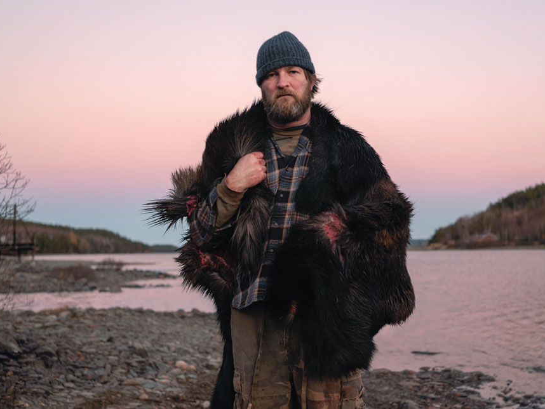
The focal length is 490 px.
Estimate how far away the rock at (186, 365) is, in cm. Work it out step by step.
Endpoints: (175, 362), (195, 369)
Physical span ~ 34.3 cm
Span in the image = sqrt((195 - 175)**2 + (369 - 362)**2) = 21 px
Distance from the camera = focal length * physical span / span in the image = 490 * 34.3 / 21 = 800.3 cm
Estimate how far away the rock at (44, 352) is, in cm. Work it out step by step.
Endpoints: (35, 351), (55, 352)
Physical span ~ 25.5 cm
Span in the image = sqrt((55 - 35)**2 + (352 - 351)**2) = 20 px
Distance from the camera = focal length * physical span / span in the image = 490 * 25.5 / 20 = 624.8 cm
